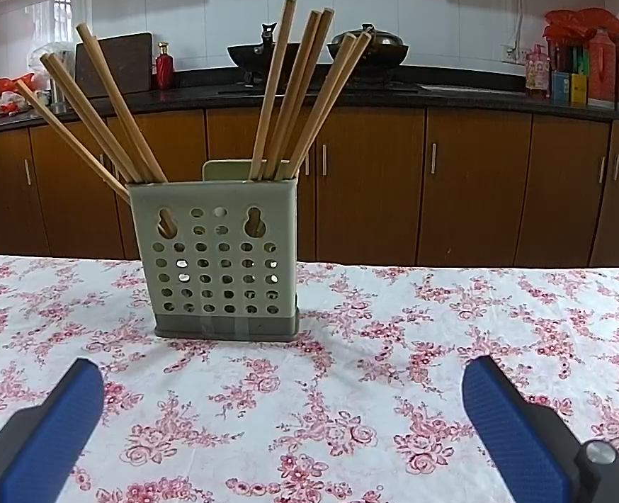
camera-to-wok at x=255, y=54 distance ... 5 feet.
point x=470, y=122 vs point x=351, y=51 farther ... Point x=470, y=122.
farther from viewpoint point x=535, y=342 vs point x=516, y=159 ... Point x=516, y=159.
